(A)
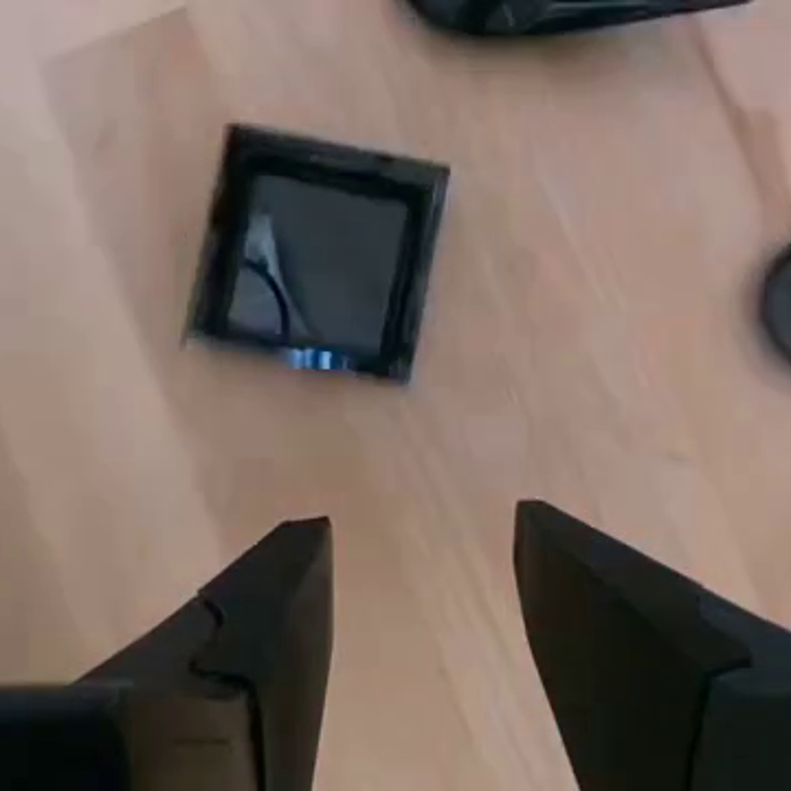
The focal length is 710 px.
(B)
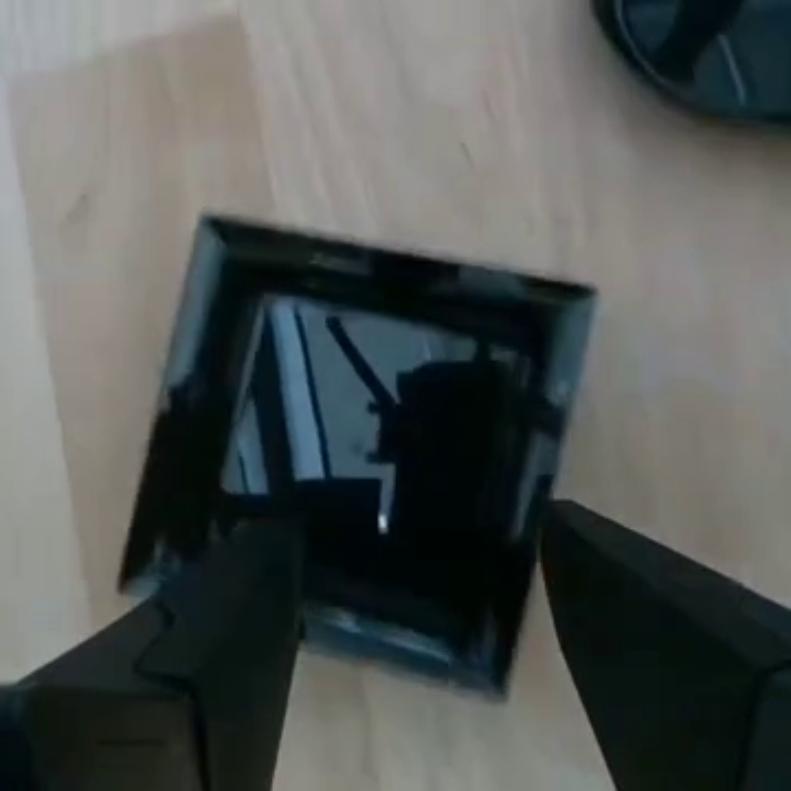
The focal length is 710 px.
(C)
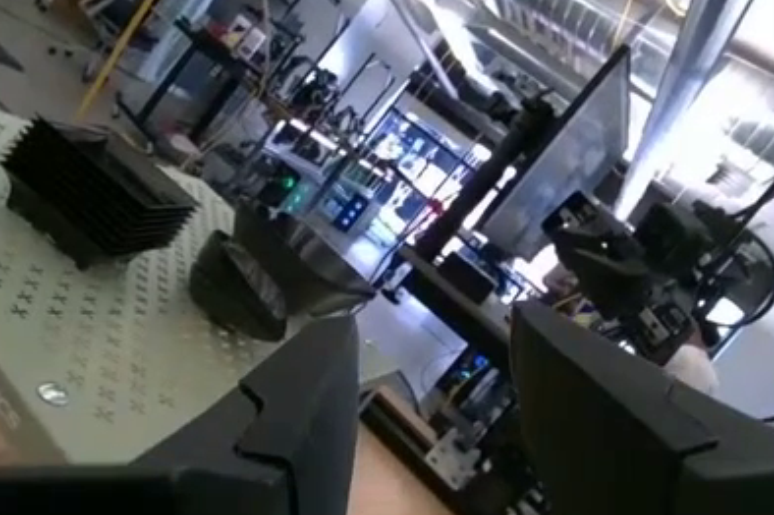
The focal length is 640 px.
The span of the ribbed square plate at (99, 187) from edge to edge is 2.8 inches.
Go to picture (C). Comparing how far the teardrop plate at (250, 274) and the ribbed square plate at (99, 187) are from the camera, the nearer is the ribbed square plate.
